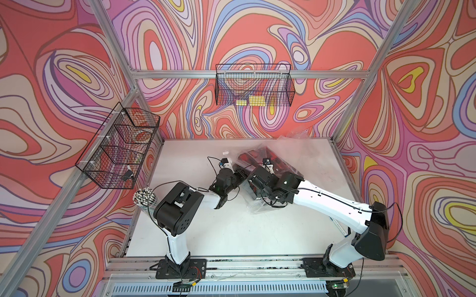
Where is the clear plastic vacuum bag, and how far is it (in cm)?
(268, 175), 57.8 cm
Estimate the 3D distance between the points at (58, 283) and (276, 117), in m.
1.176
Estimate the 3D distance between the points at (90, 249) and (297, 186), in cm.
78.4
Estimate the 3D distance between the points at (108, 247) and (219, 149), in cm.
70.0
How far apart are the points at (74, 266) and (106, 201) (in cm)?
23.9
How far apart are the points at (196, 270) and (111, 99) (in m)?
0.814
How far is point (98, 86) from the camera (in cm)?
72.7
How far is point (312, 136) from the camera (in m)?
1.272
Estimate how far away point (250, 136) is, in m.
1.260
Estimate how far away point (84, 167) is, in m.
0.613
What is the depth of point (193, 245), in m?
0.833
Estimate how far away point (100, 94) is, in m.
0.733
